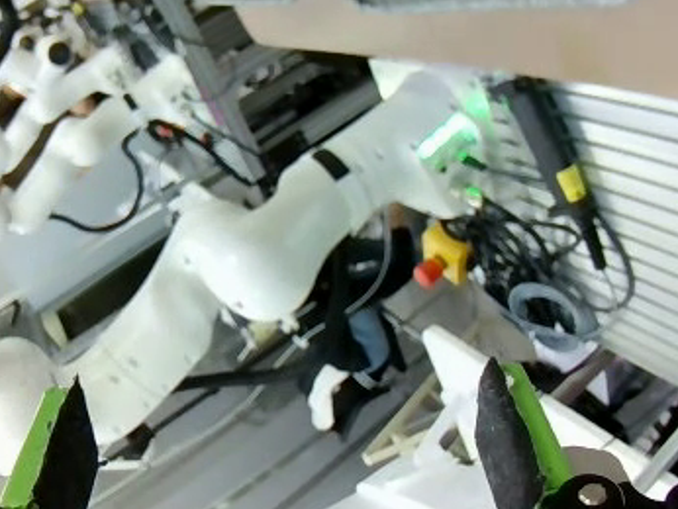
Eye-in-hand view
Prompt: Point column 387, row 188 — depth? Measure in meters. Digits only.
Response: 0.90

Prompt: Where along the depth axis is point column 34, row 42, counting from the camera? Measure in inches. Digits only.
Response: 67

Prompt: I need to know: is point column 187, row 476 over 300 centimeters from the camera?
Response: Yes

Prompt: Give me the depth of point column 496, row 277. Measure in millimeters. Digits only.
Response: 1071

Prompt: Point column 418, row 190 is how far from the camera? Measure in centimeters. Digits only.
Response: 93

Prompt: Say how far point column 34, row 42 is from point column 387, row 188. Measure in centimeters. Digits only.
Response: 127

